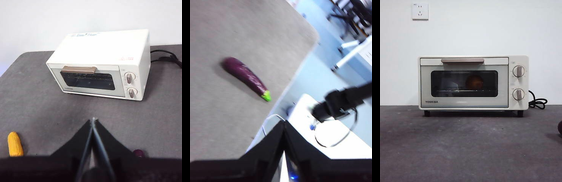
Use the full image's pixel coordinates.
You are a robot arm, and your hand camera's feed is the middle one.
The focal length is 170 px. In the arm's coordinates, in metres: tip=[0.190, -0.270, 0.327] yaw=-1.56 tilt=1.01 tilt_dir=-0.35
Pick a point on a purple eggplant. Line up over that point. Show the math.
Purple eggplant: at (245, 77)
Going straight down, the gripper lands at: (209, 176)
Offset right in the picture: about 0.037 m
Offset up in the picture: about 0.251 m
Picture right, in the arm's axes = (cos(yaw), sin(yaw)) = (cos(-1.56), sin(-1.56)) = (0.011, -1.000)
Picture up, in the arm's axes = (-sin(yaw), cos(yaw)) = (1.000, 0.011)
Move = offset right * picture right + offset up * picture up = 0.037 * (0.011, -1.000) + 0.251 * (1.000, 0.011) = (0.251, -0.034) m
New position = tip + move = (0.190, -0.270) + (0.251, -0.034) = (0.441, -0.304) m
Distance to move = sqrt(0.251^2 + (-0.034)^2) = 0.253 m
Lined up before moving (within 0.02 m)? 0.253 >= 0.02, so no
